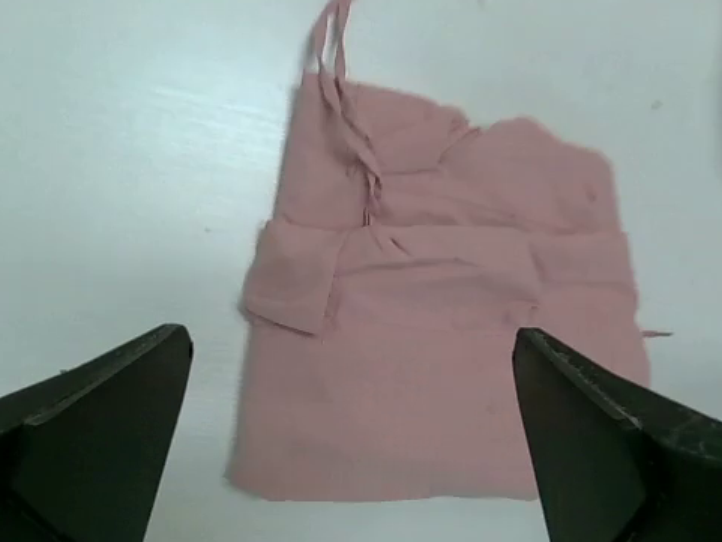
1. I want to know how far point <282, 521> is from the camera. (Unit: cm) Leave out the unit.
46.7
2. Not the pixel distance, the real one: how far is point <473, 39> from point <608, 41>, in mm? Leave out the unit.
143
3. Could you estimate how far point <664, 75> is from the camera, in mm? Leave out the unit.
568
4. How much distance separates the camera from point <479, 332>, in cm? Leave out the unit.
50.2
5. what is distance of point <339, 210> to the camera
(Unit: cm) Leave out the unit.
47.0
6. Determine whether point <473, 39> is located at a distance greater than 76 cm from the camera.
Nope.
